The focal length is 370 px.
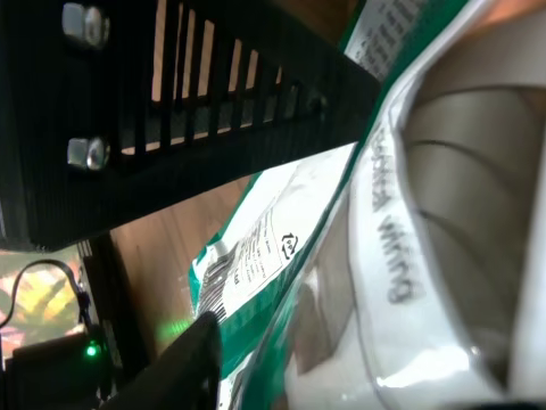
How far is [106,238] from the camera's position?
39.4 cm

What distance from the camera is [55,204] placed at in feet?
0.222

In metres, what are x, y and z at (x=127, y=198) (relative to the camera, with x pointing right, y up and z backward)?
(-0.029, 0.001, -0.075)

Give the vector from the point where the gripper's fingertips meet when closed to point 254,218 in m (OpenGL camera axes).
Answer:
(-0.014, 0.029, -0.070)

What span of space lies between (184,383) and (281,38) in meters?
0.068

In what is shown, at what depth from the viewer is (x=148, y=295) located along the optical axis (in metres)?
0.300

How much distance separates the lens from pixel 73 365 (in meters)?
0.302

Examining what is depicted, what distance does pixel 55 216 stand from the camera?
2.69 inches

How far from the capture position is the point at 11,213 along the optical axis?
65 millimetres

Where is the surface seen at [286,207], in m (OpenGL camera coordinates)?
(0.005, -0.001, -0.142)

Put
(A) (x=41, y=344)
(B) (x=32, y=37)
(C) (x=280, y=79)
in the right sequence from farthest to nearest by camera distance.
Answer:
(A) (x=41, y=344)
(C) (x=280, y=79)
(B) (x=32, y=37)

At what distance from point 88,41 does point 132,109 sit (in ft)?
0.045

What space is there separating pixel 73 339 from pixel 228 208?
0.223 meters

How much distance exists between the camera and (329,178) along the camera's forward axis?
121mm

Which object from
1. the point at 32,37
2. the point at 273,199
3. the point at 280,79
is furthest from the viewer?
the point at 273,199

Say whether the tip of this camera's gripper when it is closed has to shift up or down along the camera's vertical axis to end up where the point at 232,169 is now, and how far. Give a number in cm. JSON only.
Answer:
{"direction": "up", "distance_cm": 4.2}

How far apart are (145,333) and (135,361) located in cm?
2.3

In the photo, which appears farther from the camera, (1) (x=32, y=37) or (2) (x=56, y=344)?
(2) (x=56, y=344)

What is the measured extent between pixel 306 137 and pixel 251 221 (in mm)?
85

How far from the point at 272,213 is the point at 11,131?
3.95 inches

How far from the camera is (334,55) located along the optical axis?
0.079m

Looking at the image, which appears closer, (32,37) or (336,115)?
(32,37)

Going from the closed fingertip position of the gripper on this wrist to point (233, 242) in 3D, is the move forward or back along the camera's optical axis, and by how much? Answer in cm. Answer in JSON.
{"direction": "forward", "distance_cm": 8.5}

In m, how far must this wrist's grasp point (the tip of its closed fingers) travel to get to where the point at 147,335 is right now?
0.254

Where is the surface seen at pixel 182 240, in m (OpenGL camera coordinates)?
(-0.056, -0.022, -0.236)

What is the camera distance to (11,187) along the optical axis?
63 mm

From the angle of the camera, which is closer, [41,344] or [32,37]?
[32,37]
